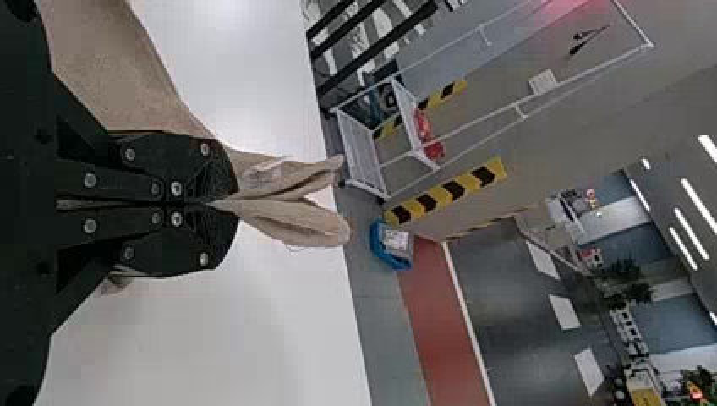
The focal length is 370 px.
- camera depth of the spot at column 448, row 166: 217.5 cm.
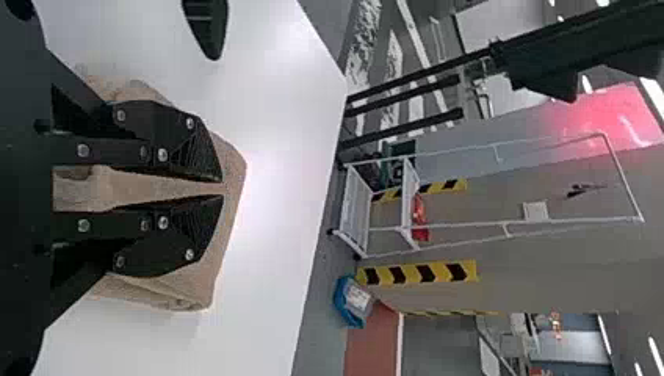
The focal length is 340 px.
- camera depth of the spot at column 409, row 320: 315.5 cm.
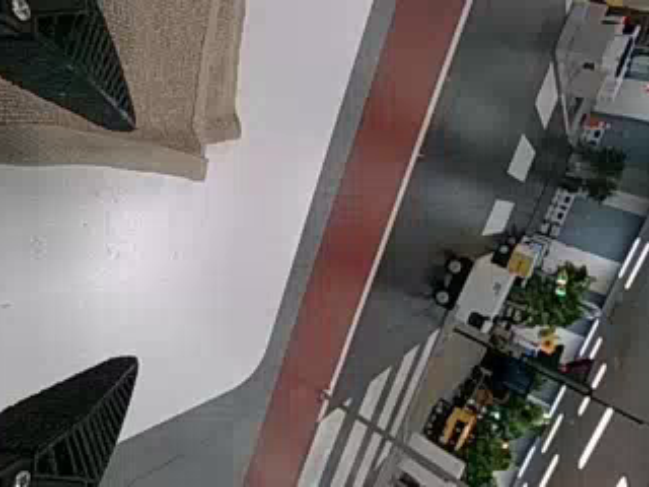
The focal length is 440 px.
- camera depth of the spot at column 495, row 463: 943.1 cm.
